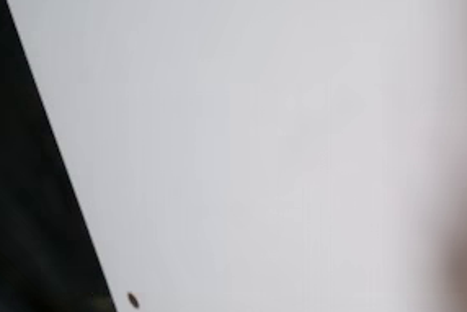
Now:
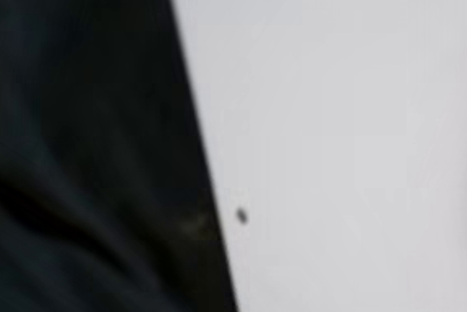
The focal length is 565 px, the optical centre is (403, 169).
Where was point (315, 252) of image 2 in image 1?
out of view
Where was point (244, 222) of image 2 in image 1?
[137, 308]
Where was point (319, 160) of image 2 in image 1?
[197, 243]
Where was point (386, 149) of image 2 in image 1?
[260, 230]
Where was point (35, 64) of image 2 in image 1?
out of view
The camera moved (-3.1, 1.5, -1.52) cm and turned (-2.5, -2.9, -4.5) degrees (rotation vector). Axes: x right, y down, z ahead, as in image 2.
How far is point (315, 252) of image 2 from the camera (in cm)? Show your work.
In image 1: out of view, so can't triangulate
Depth by eye ≈ 24.3 cm
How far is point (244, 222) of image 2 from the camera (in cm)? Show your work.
In image 1: (137, 308)
Lens distortion: small
Without the rotation = (137, 308) rotated by (2.5, 2.9, 4.5) degrees = (165, 260)
Parallax in x = 165 - 244 = -79 px
Pixels from centre = 165 - 403 = -238 px
Depth = (focal length * move right - pixels from centre * move ahead) / parallax = (565 * (-3.1) - (-238) * (-1.52)) / (-79) = (-1751.5 - 361.76) / (-79) = -2113.26 / (-79) = 26.8 cm
